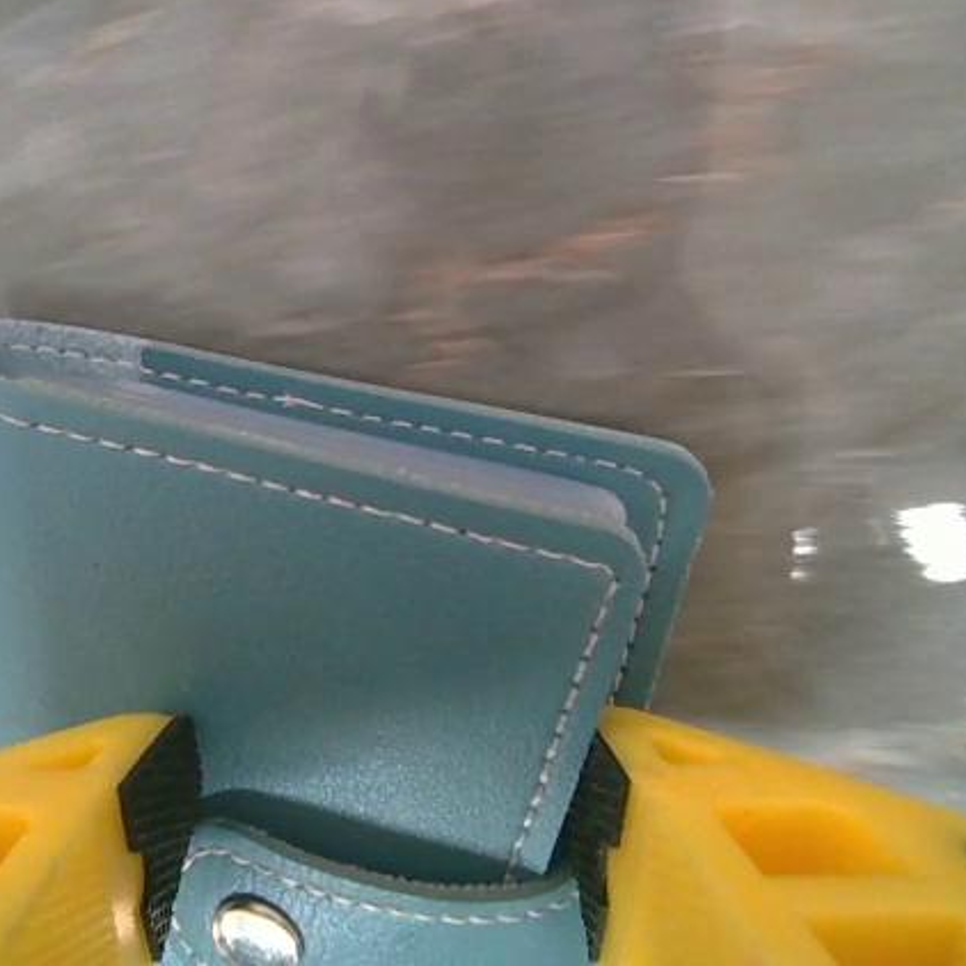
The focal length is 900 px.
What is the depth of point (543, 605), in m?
0.075
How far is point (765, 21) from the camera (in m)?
0.075
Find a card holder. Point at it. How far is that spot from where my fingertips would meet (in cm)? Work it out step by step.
Where the fingertips would meet: at (372, 745), depth ~ 9.3 cm
Card holder: at (392, 594), depth ~ 7.9 cm
Forward = object depth - fingertip depth = 7.9 - 9.3 = -1.4 cm
Right of the fingertips ~ 0.2 cm
Down from the fingertips ~ -1.9 cm
Total distance = sqrt(forward**2 + right**2 + down**2) = sqrt((-1.4)**2 + 0.2**2 + (-1.9)**2) = 2.4 cm
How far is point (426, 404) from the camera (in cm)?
8.6
